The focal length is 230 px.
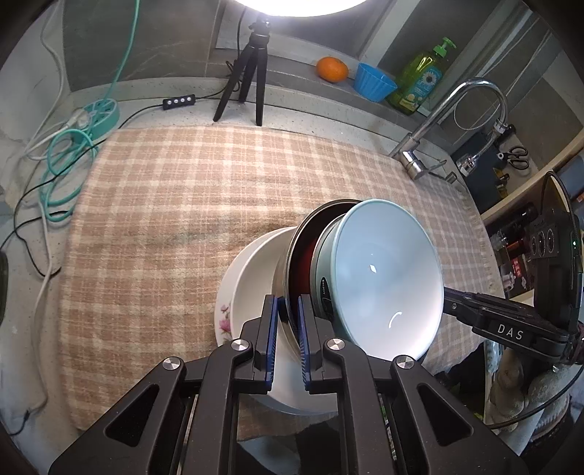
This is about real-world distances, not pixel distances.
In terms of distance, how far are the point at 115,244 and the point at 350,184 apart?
345 mm

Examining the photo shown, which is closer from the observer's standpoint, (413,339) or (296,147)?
(413,339)

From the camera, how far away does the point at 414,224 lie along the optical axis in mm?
153

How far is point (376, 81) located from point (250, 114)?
302mm

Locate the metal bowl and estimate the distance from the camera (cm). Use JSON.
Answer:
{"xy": [321, 219], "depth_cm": 14.9}

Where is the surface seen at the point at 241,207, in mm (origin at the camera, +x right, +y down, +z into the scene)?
(-56, -43, 267)

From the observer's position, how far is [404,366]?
0.064 m

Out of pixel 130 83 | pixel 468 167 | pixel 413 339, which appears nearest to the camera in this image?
pixel 413 339

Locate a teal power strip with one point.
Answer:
(100, 113)

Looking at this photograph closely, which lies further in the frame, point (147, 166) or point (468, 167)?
point (468, 167)

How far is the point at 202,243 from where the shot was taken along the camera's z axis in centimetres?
23.6

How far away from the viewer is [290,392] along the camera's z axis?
0.498ft

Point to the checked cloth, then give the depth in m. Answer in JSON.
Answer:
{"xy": [182, 204], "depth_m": 0.244}

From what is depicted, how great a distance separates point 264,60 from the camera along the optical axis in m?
0.277

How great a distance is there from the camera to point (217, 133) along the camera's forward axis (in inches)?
12.28

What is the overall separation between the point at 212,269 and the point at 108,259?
12.5 centimetres

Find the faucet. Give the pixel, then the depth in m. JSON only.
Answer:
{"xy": [436, 116], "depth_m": 0.324}

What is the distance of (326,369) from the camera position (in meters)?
0.071

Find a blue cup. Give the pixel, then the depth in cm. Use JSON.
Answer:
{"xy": [373, 82], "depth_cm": 39.7}

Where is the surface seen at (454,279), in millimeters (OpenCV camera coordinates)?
(338, 73, 362)

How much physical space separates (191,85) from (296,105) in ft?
0.790

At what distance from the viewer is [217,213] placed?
25.0cm

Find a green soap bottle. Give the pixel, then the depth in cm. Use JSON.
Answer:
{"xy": [419, 78], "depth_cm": 38.3}
